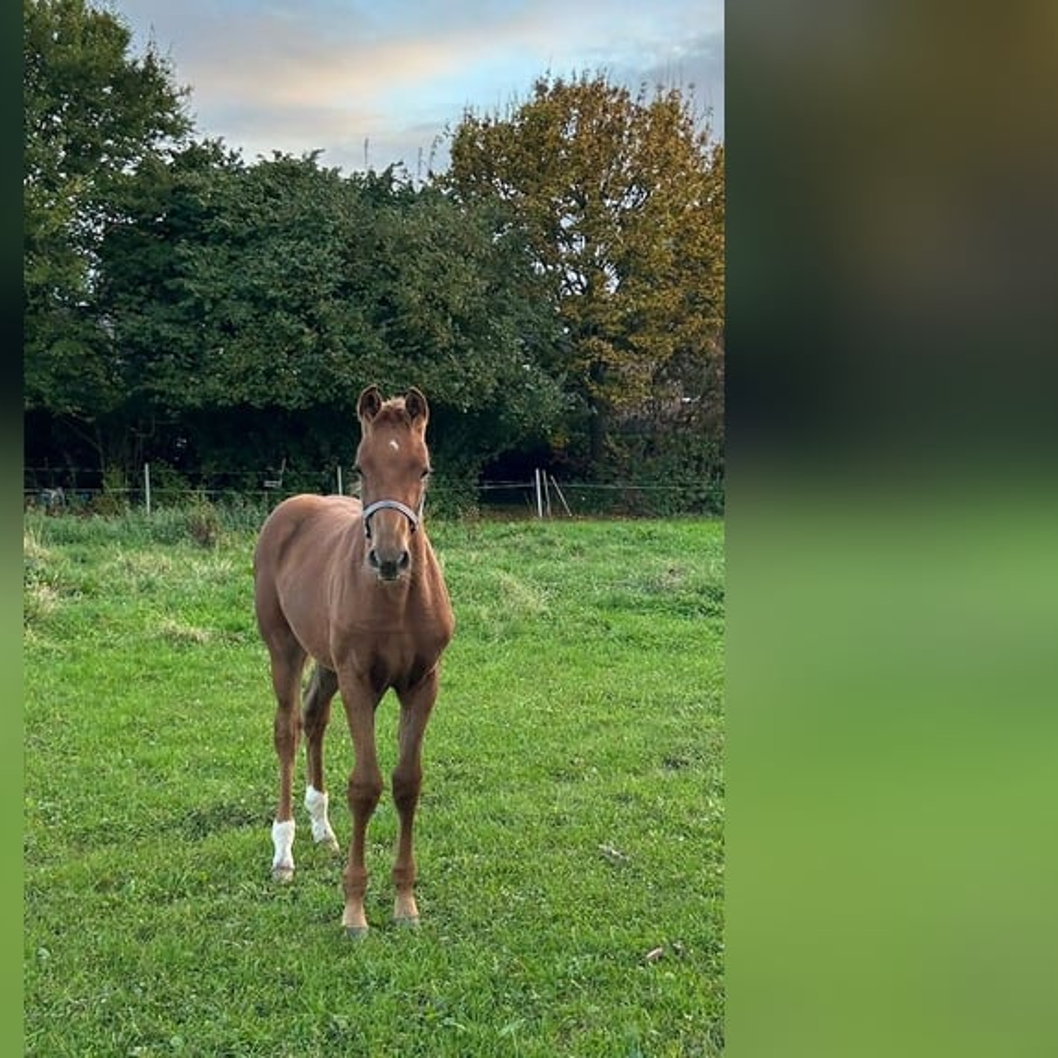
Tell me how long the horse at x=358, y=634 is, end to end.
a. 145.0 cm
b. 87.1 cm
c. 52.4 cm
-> a. 145.0 cm
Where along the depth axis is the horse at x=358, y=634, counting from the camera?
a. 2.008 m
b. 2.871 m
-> b. 2.871 m
